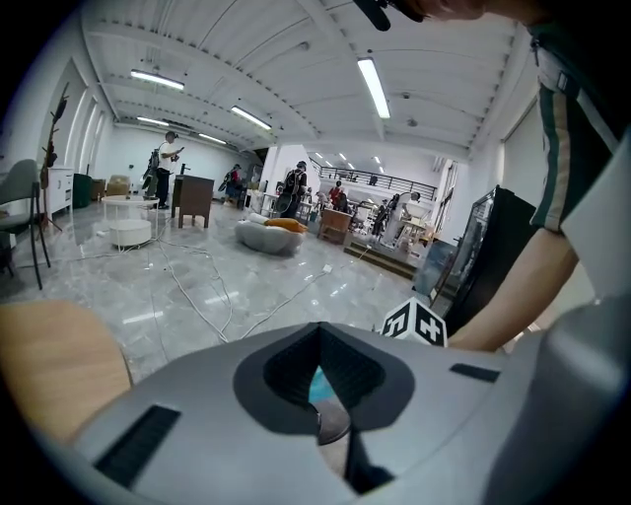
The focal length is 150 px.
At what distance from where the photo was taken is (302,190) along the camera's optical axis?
318.1cm

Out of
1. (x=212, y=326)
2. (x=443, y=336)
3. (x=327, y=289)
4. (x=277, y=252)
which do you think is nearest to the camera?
(x=443, y=336)

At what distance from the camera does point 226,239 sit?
1.856m

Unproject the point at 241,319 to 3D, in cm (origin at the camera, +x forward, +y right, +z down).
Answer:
(73.6, -42.2, 38.4)

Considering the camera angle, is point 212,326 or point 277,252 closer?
point 212,326

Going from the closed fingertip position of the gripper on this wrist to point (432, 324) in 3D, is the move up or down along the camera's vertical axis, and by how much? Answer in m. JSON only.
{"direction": "down", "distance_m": 0.037}

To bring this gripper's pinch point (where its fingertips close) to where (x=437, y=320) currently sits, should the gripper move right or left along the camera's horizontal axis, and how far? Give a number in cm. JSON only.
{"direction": "right", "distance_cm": 14.9}

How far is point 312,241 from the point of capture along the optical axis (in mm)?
3154

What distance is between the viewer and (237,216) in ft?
12.065

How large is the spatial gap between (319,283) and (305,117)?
13.317ft

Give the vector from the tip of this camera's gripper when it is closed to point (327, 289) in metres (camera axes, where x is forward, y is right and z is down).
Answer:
(1.239, 0.095, 0.309)

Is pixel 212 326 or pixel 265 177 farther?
pixel 265 177

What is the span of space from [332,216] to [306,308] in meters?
2.891

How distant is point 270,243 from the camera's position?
166.7 cm

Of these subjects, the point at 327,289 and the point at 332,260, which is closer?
the point at 327,289

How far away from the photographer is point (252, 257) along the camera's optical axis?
1550mm

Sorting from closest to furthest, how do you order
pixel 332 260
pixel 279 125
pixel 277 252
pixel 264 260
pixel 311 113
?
pixel 264 260, pixel 277 252, pixel 332 260, pixel 311 113, pixel 279 125

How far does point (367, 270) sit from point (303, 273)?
1161 millimetres

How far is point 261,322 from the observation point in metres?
0.766

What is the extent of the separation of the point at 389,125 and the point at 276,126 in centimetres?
327.7

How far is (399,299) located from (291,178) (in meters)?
3.086

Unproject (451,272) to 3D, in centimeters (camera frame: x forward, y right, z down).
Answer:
(79.7, 90.6, 15.0)

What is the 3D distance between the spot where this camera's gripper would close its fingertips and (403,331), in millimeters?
99

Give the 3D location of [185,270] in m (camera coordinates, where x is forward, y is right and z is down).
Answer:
(0.942, -1.026, 0.159)

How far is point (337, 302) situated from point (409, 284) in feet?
5.355

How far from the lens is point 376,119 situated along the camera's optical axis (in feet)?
7.347

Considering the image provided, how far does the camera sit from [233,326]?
667mm
